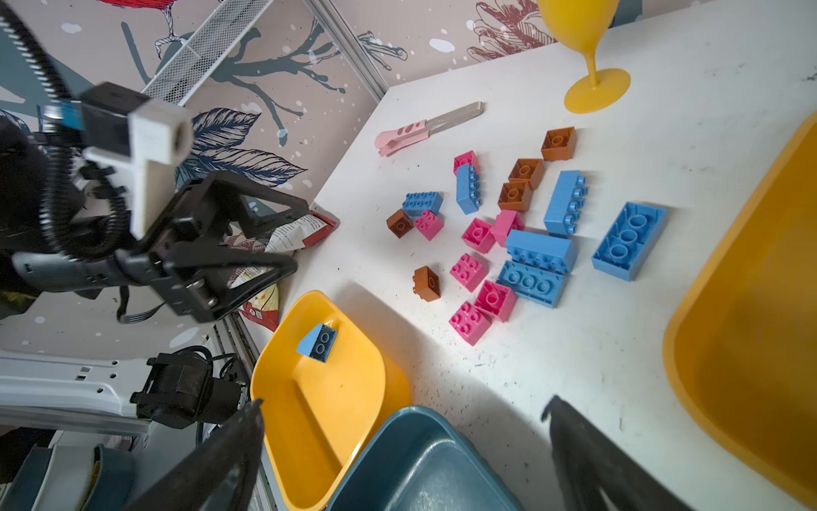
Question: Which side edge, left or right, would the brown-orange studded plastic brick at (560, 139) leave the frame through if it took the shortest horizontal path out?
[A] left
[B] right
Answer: B

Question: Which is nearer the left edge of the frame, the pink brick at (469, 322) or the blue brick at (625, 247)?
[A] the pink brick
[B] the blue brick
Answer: A

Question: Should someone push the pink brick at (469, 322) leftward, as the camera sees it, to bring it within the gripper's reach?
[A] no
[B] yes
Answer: B

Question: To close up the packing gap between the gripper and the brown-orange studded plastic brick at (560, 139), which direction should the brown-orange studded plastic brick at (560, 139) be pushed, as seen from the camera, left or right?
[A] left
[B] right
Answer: A

